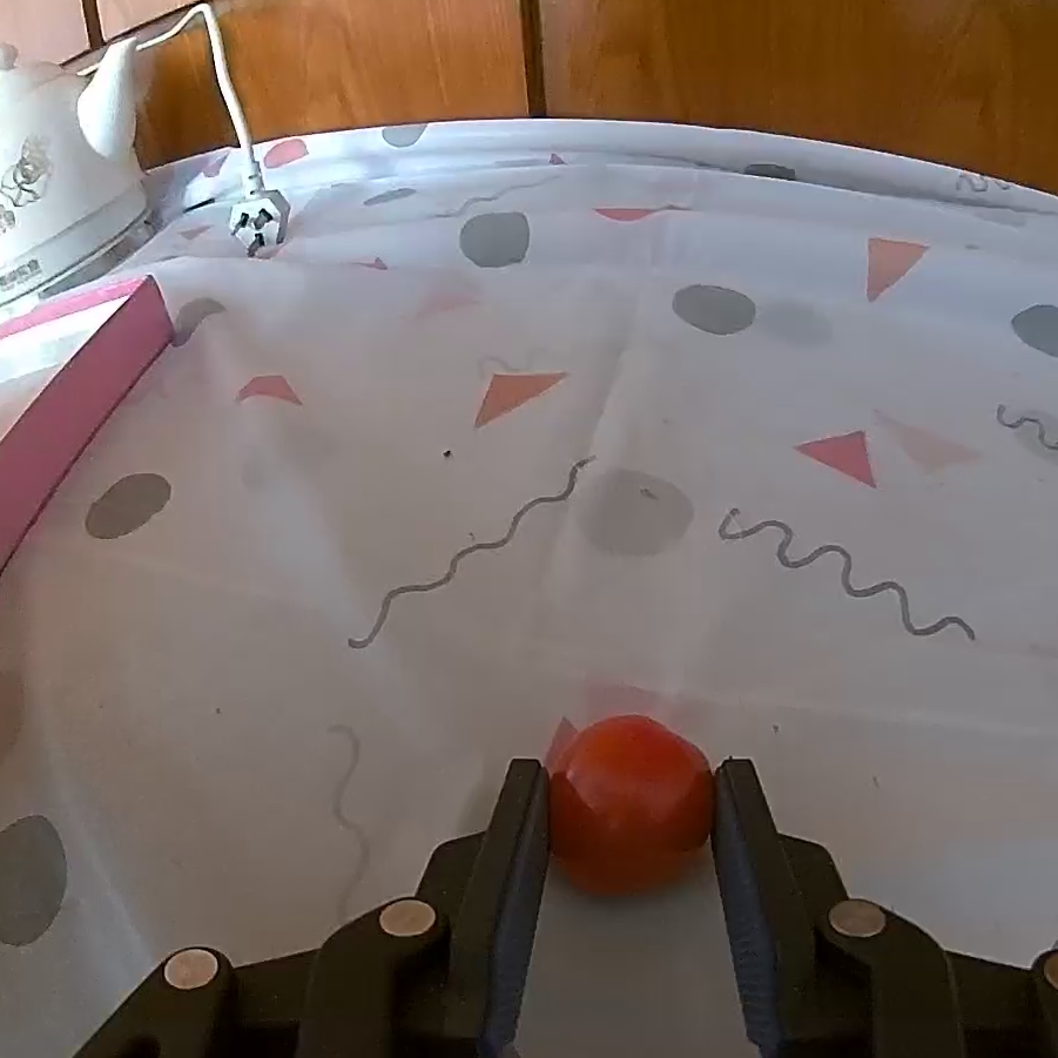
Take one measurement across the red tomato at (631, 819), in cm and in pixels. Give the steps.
Physical span ≈ 3.1 cm
Opposite edges: (631, 714), (631, 894)
Span in pixels = 894 - 714 = 180 px
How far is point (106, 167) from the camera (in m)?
0.315
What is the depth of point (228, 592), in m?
0.163
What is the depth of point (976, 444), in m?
0.208
